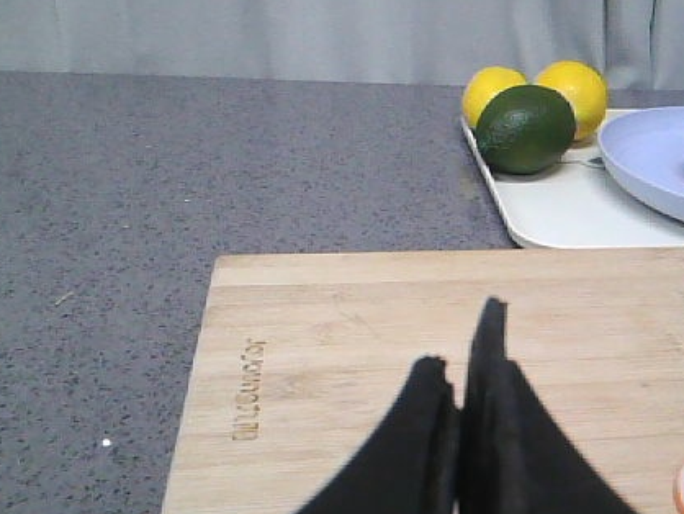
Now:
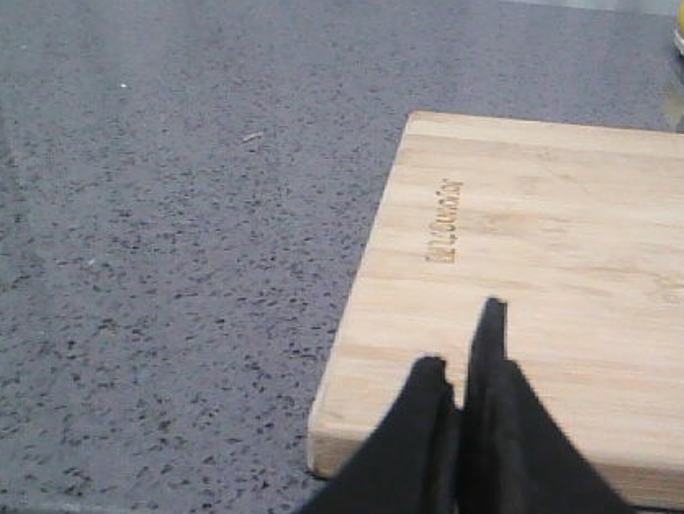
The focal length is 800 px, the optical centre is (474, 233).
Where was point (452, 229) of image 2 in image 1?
[255, 400]
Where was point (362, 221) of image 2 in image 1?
[176, 387]
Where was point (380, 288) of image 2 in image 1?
[192, 480]
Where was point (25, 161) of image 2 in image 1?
out of view
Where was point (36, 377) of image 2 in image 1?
out of view
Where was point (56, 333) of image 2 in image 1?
out of view
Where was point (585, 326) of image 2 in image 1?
hidden
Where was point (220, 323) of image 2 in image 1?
out of view
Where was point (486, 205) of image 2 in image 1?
[286, 364]
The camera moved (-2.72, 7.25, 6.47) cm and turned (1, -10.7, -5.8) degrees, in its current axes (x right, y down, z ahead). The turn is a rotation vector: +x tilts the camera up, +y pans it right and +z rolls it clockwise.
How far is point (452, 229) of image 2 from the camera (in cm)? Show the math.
Same point in image 1: (255, 400)
Lens distortion: small
Without the rotation = (255, 400) rotated by (-1, 10.7, 5.8) degrees = (393, 394)
Shift in y = 394 − 229 = 165 px
Pixels from centre = 394 − 233 = 161 px
Depth = (focal length × move down − pixels from centre × move ahead) ÷ shift = (800 × 7.25 − 161 × 6.47) ÷ 165 = (5800 − 1041.67) ÷ 165 = 4758.33 ÷ 165 = 28.8 cm
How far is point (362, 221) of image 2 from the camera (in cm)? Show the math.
Same point in image 1: (176, 387)
Lens distortion: small
Without the rotation = (176, 387) rotated by (-1, 10.7, 5.8) degrees = (322, 371)
Shift in y = 371 − 221 = 150 px
Pixels from centre = 371 − 233 = 138 px
Depth = (focal length × move down − pixels from centre × move ahead) ÷ shift = (800 × 7.25 − 138 × 6.47) ÷ 150 = (5800 − 892.86) ÷ 150 = 4907.14 ÷ 150 = 32.7 cm
